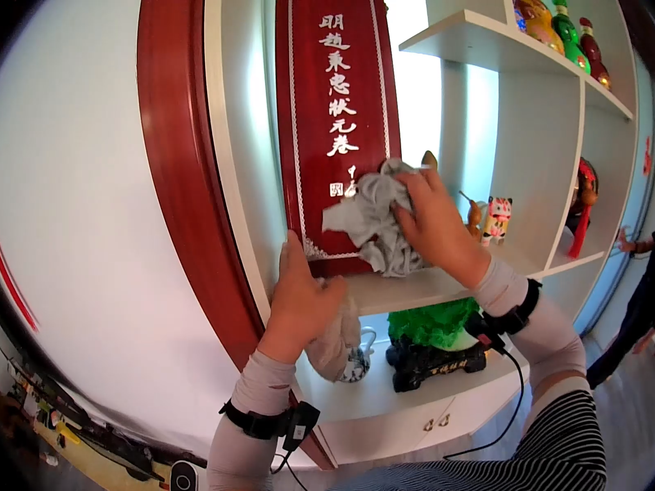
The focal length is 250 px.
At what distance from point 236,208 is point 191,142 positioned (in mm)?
80

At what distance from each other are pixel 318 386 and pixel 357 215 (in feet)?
1.598

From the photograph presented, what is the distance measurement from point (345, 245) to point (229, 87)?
30.4cm

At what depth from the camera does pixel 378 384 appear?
588 millimetres

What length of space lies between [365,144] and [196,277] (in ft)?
0.898

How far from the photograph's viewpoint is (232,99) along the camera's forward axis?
0.310 meters

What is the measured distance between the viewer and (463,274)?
26.6 centimetres

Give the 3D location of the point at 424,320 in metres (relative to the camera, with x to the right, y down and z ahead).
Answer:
(0.205, 0.161, 0.494)

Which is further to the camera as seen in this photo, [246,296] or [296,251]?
[296,251]

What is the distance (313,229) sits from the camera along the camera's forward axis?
35.7 centimetres

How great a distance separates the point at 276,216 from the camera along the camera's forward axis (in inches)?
15.45

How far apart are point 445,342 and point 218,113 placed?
22.78 inches

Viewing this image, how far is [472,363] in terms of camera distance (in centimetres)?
56.8

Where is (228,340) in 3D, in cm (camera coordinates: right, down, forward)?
(-14.2, 13.2, 31.9)

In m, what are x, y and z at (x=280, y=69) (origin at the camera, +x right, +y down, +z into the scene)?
(-0.070, -0.246, 0.287)

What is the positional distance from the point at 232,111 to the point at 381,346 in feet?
2.259

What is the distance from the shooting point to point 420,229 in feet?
0.921

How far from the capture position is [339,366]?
320 mm

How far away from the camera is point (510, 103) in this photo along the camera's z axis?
353mm
